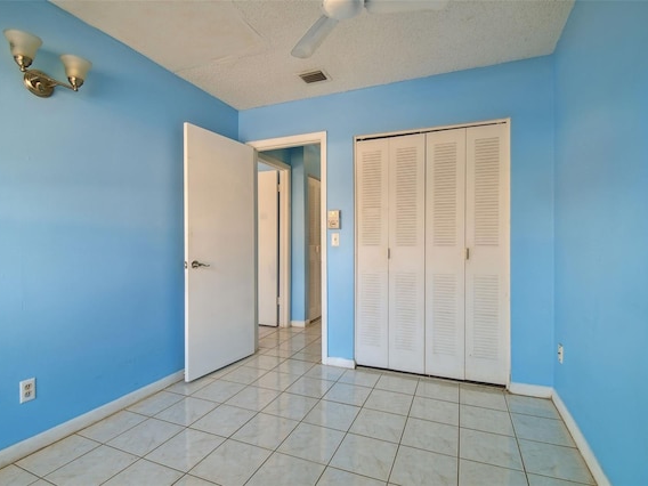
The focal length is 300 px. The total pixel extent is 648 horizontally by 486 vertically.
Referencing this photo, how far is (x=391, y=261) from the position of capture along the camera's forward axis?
2622 mm

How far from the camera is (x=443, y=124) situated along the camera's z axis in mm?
2444

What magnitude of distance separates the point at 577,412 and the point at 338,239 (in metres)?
1.97

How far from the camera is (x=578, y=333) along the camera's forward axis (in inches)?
65.4

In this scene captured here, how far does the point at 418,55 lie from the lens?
7.23ft

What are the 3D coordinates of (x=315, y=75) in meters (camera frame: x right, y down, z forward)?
(-0.07, -1.37, 2.50)

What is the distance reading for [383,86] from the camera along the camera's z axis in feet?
8.67

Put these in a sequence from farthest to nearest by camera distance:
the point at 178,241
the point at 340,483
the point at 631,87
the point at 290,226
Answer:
1. the point at 290,226
2. the point at 178,241
3. the point at 340,483
4. the point at 631,87

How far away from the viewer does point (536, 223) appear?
219 centimetres

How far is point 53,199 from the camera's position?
70.0 inches

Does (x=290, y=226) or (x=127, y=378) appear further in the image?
(x=290, y=226)

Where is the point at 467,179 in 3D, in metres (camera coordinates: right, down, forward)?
(1.12, -0.50, 2.37)

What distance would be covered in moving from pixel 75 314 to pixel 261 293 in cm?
242

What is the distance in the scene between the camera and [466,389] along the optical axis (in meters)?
2.31

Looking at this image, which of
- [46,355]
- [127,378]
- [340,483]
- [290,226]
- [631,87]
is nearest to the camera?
[631,87]

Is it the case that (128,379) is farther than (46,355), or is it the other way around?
(128,379)

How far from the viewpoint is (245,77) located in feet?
8.38

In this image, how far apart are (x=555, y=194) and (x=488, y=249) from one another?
0.57 metres

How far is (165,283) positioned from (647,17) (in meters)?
2.98

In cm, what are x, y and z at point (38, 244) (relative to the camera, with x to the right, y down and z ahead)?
(-158, 1, 172)

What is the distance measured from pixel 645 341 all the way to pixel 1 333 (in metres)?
2.81

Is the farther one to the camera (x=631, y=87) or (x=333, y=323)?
(x=333, y=323)

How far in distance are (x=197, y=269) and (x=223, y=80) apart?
5.31ft
